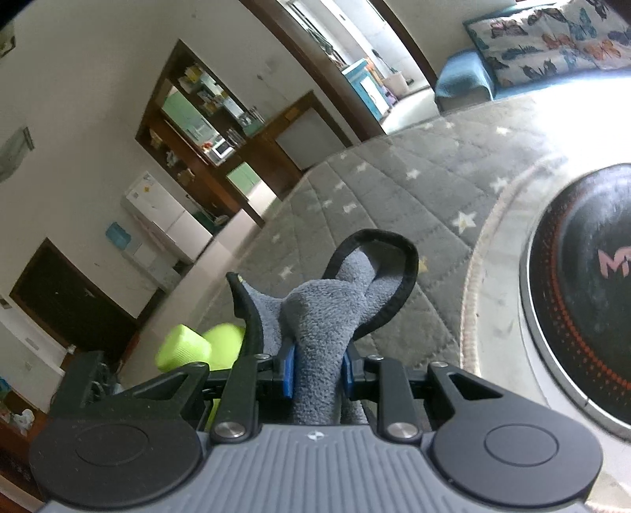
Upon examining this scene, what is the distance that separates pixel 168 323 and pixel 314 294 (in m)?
3.38

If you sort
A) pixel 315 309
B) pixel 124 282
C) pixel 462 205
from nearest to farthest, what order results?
pixel 315 309
pixel 462 205
pixel 124 282

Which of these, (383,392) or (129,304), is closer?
(383,392)

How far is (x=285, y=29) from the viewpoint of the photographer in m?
1.61

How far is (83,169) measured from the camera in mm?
2880

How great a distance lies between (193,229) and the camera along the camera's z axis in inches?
143.39

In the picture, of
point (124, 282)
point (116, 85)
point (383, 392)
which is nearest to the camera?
point (383, 392)

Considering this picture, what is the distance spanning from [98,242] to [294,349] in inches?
169.49

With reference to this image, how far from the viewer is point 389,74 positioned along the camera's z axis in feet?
10.32

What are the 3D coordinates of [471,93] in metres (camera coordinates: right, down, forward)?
(0.575, -0.666, 0.813)

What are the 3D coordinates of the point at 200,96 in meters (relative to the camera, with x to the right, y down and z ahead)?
(-1.252, -1.934, 2.584)

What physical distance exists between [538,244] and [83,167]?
4.54m

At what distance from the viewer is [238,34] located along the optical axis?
1.72m

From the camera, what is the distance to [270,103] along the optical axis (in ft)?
7.29

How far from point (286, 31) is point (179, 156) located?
2521 mm

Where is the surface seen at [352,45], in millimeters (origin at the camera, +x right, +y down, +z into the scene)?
(492, -3043, 3014)

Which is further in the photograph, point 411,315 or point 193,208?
point 193,208

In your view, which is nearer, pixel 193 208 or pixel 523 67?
pixel 523 67

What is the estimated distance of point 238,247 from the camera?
3.17 m

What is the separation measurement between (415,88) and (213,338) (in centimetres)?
382.0

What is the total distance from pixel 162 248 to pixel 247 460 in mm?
4260

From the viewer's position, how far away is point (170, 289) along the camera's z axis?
12.387 feet

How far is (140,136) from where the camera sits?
3309 mm
